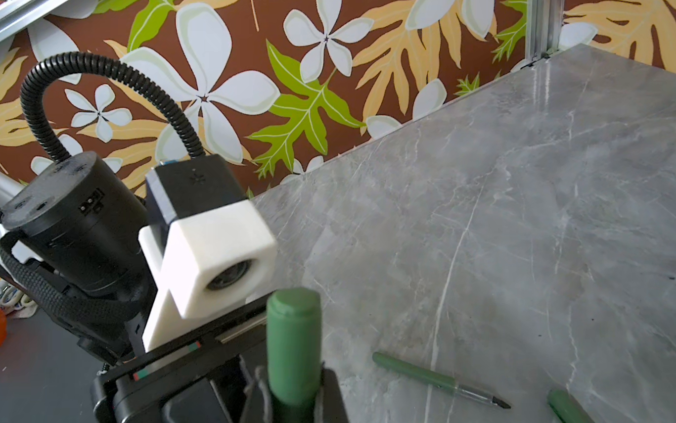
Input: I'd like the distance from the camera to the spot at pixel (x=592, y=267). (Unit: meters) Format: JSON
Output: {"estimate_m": 0.381}
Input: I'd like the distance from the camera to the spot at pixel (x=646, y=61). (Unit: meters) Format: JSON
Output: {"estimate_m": 0.554}
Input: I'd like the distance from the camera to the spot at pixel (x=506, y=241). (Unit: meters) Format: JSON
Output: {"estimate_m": 0.427}
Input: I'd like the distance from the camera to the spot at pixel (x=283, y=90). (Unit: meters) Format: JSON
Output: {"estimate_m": 0.589}
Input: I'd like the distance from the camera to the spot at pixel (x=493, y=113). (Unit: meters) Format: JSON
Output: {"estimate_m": 0.584}
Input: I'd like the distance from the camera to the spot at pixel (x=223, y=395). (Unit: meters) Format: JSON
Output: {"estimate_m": 0.146}
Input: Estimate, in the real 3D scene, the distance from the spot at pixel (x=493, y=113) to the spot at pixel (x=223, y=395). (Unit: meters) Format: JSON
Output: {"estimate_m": 0.576}
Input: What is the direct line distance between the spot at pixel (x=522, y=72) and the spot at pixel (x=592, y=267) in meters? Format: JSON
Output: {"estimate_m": 0.380}
